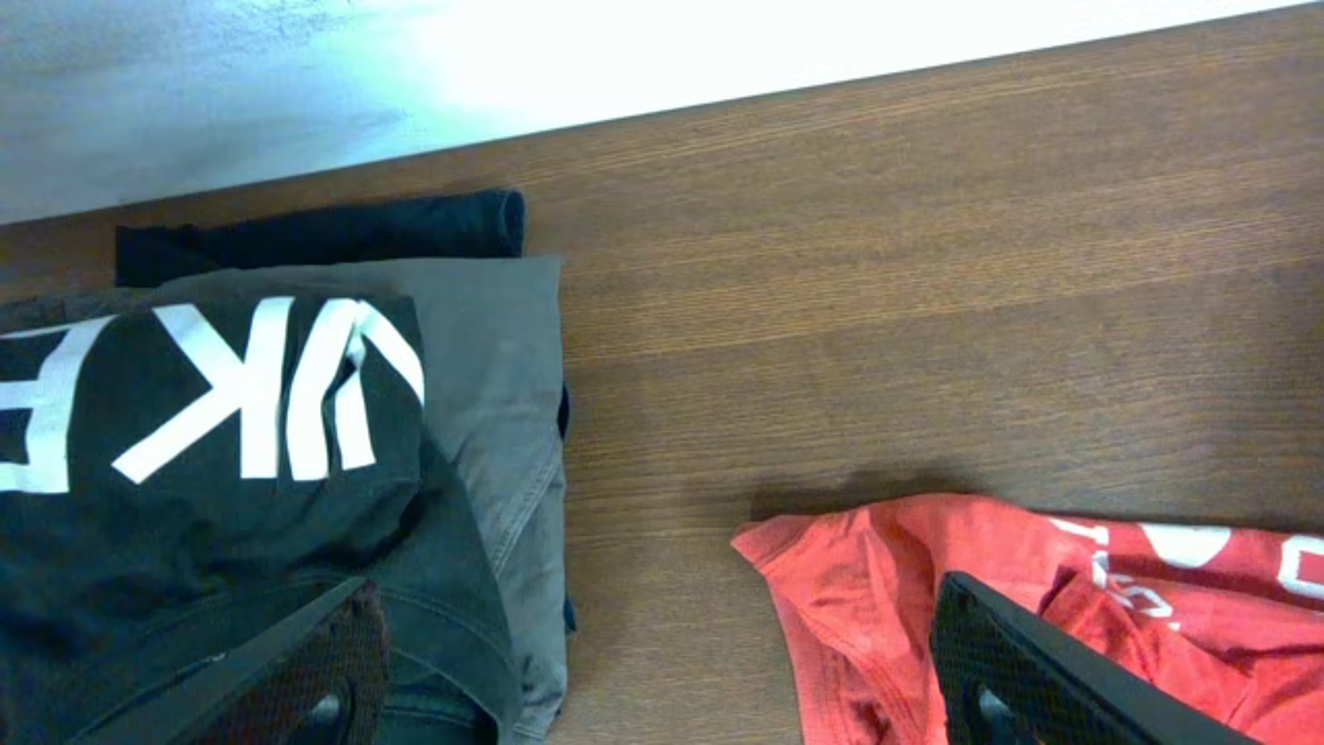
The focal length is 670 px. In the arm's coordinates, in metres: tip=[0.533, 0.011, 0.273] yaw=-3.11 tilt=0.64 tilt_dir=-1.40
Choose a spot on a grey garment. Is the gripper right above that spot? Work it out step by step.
Grey garment: at (514, 394)
Spot straight below the gripper: (714, 527)
Offset right in the picture ≈ -0.091 m
Offset up in the picture ≈ 0.062 m
Picture right, in the arm's axes = (cos(yaw), sin(yaw)) = (cos(-3.11), sin(-3.11)) = (-1.000, -0.032)
Picture up, in the arm's axes = (-sin(yaw), cos(yaw)) = (0.032, -1.000)
Move = offset right · picture right + offset up · picture up = -0.091 · (-1.000, -0.032) + 0.062 · (0.032, -1.000) = (0.093, -0.059) m
Target = tip + move = (0.533, 0.011) + (0.093, -0.059) = (0.626, -0.048) m
Distance to move = √(0.093² + (-0.059)²) = 0.110 m
Lined up (within 0.02 m)? 0.110 ≥ 0.02, so no
